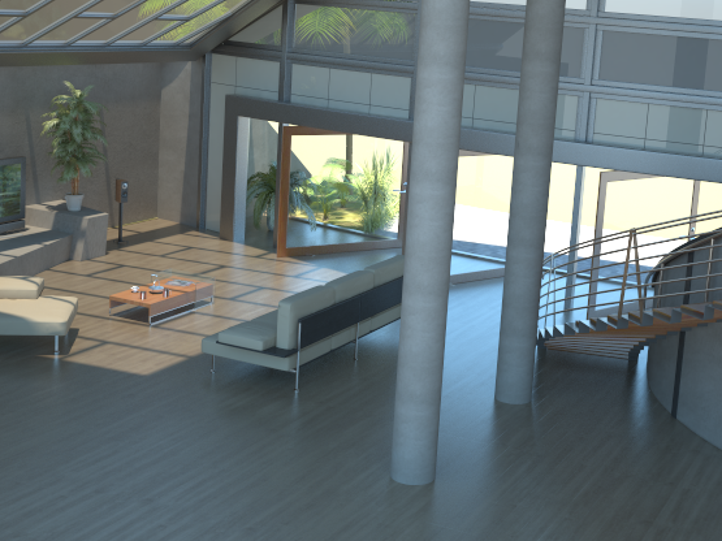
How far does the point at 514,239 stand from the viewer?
37.2 ft

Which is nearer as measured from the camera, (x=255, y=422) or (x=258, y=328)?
(x=255, y=422)

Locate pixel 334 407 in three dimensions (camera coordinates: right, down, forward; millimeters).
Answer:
(-242, 1325, 11390)

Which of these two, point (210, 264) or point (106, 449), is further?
point (210, 264)

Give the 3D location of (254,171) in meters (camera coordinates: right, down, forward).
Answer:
(-1.84, -1.74, 20.28)

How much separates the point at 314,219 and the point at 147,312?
403cm

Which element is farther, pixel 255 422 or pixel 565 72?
pixel 565 72

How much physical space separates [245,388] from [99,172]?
7.66 m

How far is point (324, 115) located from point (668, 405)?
7.25 metres

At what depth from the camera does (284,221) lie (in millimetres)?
17354

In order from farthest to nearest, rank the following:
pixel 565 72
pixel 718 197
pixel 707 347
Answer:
pixel 718 197 > pixel 565 72 > pixel 707 347

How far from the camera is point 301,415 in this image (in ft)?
36.6

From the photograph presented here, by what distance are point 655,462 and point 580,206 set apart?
5431mm

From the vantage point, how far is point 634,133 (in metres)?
14.6

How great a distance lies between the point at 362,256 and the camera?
17796 mm

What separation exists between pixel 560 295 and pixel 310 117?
4.47 meters

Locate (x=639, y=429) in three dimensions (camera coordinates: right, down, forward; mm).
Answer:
(2704, 1552, 11134)

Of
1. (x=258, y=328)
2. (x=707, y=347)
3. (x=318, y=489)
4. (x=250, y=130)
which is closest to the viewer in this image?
(x=318, y=489)

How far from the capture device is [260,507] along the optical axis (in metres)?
9.19

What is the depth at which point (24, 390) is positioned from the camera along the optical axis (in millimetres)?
11488

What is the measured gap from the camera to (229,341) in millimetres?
11752

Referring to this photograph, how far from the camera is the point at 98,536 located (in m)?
8.65

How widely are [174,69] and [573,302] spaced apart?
7.84 meters
